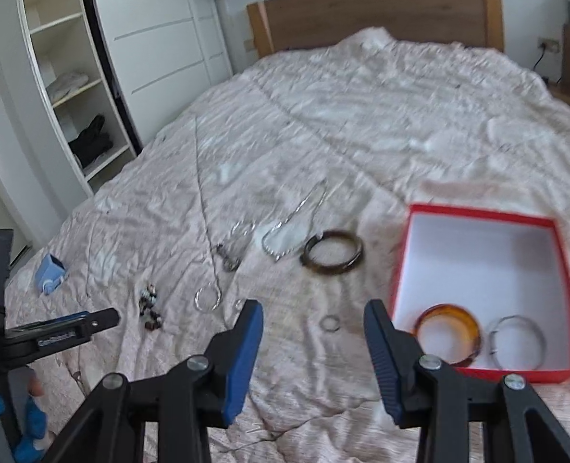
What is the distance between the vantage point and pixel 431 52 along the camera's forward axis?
3.351ft

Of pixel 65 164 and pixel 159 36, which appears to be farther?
pixel 159 36

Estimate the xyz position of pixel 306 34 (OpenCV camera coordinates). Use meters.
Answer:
(0.107, -1.222, 1.532)

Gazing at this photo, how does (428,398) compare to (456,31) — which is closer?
(428,398)

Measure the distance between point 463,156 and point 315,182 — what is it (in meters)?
0.293

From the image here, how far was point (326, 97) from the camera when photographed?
88.7 centimetres

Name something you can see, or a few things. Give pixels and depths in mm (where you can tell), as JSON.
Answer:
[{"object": "silver bangle", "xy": [517, 341]}, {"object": "quilted pink bed", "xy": [414, 137], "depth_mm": 555}, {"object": "silver chain", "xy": [291, 228]}, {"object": "dark tortoiseshell bangle", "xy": [332, 252]}, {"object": "red box", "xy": [486, 214], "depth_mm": 305}, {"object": "amber bangle", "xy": [447, 334]}]

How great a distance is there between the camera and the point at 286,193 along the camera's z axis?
49.4 cm

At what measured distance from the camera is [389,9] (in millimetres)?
1250

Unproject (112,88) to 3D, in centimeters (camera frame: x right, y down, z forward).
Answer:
(-85.0, -68.0, 112.6)

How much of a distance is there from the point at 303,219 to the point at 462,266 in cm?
23.4

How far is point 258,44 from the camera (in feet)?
5.522

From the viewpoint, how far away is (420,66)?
95.6cm

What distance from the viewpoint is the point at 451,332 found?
0.252 meters

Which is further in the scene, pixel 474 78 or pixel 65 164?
pixel 65 164

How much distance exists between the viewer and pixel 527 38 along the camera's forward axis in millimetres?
1000

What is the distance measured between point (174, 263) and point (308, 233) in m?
0.208

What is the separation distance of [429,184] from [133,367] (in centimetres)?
50.0
